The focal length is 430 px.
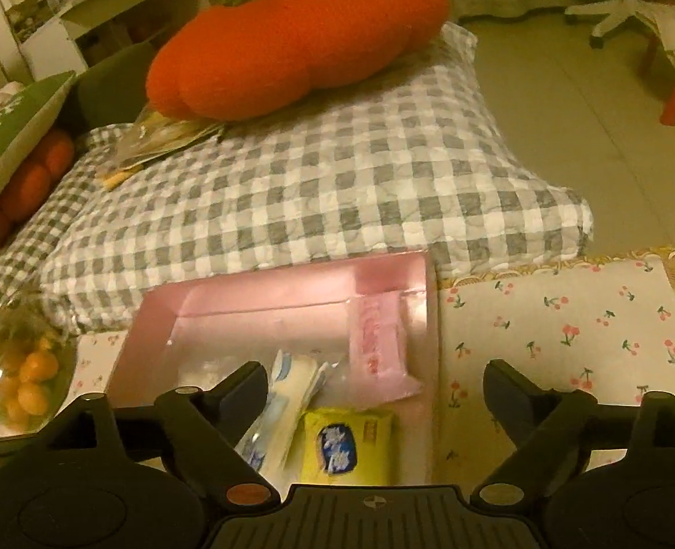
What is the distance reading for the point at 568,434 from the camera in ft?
0.225

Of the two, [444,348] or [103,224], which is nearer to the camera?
[444,348]

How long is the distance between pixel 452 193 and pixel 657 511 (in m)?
0.285

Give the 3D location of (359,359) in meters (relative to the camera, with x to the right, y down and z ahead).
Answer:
(0.013, 0.053, 0.264)

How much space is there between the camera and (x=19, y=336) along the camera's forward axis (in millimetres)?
364

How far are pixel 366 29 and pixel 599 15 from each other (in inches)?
60.50

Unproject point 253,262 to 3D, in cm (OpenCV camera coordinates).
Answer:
(-6.9, -1.0, 35.1)

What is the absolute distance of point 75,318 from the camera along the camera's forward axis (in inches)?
16.50

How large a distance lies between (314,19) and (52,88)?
59.4 cm

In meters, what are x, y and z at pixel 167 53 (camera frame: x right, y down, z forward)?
(-0.198, -0.245, 0.414)

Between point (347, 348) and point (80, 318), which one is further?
point (80, 318)

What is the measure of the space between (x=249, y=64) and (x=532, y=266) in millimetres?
298

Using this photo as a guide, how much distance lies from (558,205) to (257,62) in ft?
0.933

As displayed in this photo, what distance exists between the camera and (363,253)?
32.8cm

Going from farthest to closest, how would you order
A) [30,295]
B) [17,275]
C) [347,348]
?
[17,275] → [30,295] → [347,348]

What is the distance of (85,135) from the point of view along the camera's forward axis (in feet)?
2.407

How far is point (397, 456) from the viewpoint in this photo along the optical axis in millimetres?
240

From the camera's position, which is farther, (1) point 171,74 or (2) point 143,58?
(2) point 143,58

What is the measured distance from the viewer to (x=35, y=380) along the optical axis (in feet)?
1.192

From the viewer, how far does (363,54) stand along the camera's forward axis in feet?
1.202

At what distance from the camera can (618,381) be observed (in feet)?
0.722

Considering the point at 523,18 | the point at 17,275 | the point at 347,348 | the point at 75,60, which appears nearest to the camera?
the point at 347,348

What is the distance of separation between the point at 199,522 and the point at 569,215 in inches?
12.50
